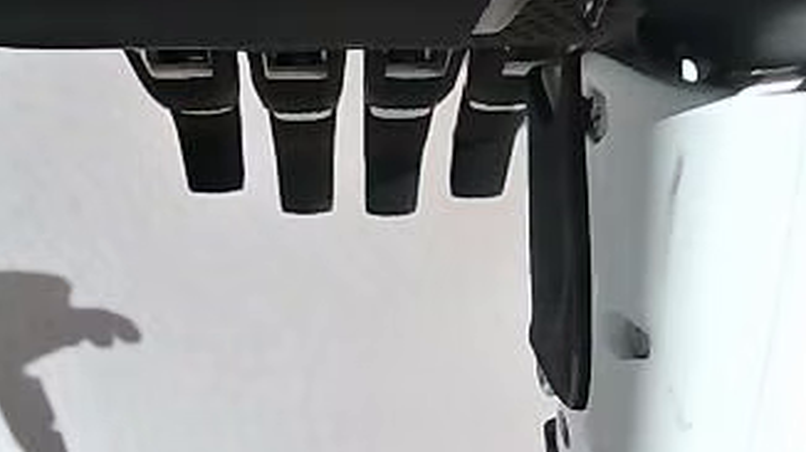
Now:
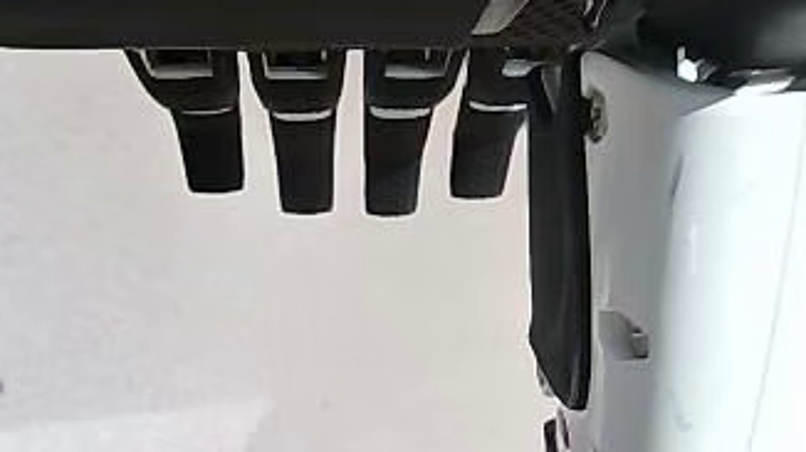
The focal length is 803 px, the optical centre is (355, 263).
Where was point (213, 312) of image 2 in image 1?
[512, 412]
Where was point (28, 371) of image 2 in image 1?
[338, 431]
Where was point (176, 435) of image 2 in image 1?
out of view
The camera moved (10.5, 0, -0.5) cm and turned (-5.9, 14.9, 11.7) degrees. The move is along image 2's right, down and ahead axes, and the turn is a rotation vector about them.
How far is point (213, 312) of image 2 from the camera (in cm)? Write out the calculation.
Match in image 1: (512, 412)
Lens distortion: small
Corrected for the turn = (512, 412) rotated by (5.9, -14.9, -11.7) degrees = (319, 313)
Disparity in x = 319 - 213 = 106 px
Pixels from centre = 319 - 355 = -36 px
Depth = (focal length · move right - pixels from centre · move ahead) / disparity = (803 · 10.5 - (-36) · (-0.5)) / 106 = (8431.5 - 18) / 106 = 8413.5 / 106 = 79.4 cm
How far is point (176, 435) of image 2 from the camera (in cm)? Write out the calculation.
Match in image 1: out of view, so can't triangulate
Depth by eye ≈ 74.8 cm
